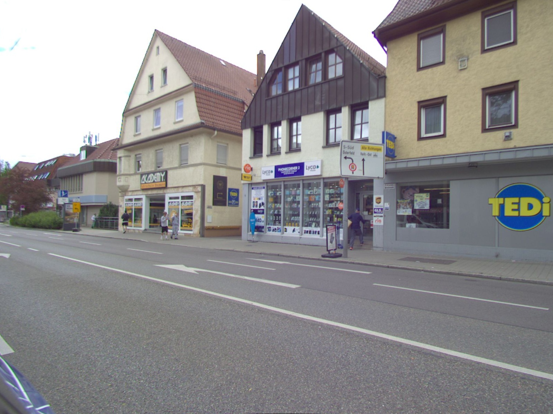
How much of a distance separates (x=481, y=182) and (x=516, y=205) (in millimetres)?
1264

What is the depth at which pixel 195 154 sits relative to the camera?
23194mm

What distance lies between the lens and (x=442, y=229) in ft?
40.5

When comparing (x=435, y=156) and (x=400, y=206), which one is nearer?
(x=435, y=156)

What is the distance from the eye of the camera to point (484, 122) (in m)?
11.6

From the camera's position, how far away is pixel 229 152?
24.2m

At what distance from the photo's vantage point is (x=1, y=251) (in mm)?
14251

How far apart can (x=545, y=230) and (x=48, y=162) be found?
306ft

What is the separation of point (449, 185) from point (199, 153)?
609 inches

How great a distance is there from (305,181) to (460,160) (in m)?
7.36

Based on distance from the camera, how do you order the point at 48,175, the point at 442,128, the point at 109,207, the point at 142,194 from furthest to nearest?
the point at 48,175
the point at 109,207
the point at 142,194
the point at 442,128

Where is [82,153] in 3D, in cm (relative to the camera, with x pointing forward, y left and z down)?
(4925, 2712, -731)

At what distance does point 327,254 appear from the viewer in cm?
1207

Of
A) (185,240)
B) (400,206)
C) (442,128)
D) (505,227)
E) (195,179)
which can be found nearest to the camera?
(505,227)

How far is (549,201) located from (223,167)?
1816cm

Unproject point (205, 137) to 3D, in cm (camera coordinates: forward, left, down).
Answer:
(2271, 461, -440)

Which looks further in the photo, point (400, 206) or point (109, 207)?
point (109, 207)

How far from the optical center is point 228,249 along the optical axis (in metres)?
15.6

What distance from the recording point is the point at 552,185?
10.2 meters

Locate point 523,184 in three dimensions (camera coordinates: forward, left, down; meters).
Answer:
(10.72, -7.85, -0.68)

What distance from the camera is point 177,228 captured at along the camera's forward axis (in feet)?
71.8

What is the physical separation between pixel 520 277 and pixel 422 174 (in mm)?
5621

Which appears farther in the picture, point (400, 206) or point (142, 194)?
point (142, 194)
